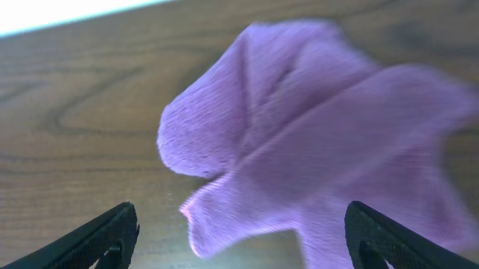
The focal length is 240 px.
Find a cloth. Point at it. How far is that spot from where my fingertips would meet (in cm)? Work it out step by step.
Where the fingertips would meet: pixel (236, 222), depth ~ 9.5 cm
Cloth: pixel (300, 149), depth ~ 16.0 cm
Forward = object depth - fingertip depth = 16.0 - 9.5 = 6.5 cm
Right of the fingertips ~ 4.2 cm
Down from the fingertips ~ -2.4 cm
Total distance = sqrt(forward**2 + right**2 + down**2) = sqrt(6.5**2 + 4.2**2 + (-2.4)**2) = 8.1 cm
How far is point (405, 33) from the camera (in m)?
0.168
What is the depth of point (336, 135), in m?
0.159
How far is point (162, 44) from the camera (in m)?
0.211
